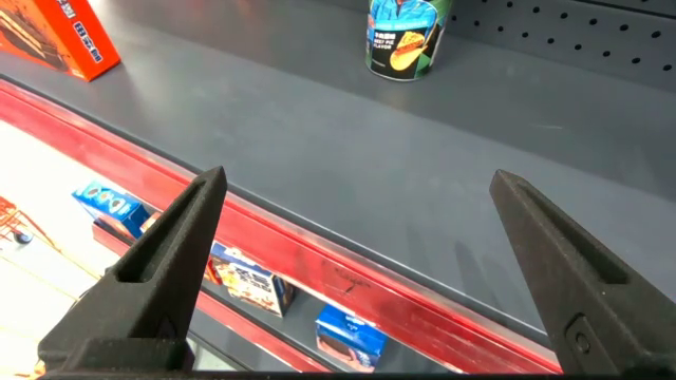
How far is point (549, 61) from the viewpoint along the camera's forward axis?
372mm

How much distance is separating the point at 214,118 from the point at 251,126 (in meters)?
0.03

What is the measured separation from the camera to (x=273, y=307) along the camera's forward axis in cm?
57.5

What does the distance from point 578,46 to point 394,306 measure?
345mm

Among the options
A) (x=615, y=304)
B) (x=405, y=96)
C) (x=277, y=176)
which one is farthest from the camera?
(x=405, y=96)

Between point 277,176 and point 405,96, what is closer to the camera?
point 277,176

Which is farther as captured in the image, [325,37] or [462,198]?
[325,37]

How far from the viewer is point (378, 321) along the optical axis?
9.31 inches

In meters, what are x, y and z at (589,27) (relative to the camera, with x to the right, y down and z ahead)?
(0.255, -0.162, 0.341)

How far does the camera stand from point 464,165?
286mm

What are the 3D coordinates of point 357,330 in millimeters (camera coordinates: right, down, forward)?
(33, 205, 501)

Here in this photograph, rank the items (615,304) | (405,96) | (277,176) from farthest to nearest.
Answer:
(405,96)
(277,176)
(615,304)

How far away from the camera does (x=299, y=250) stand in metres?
0.23

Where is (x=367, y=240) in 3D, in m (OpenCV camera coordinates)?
(0.021, 0.034, 0.231)

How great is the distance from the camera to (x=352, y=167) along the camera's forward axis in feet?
0.90

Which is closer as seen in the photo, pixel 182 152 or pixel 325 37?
pixel 182 152

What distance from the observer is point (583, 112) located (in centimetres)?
32.7

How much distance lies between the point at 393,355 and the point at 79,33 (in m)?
0.60

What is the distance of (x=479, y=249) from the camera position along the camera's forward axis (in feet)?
0.78

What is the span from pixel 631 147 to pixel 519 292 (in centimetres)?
19.4

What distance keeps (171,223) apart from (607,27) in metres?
0.43

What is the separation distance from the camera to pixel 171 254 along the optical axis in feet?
0.27

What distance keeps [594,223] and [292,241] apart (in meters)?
0.22
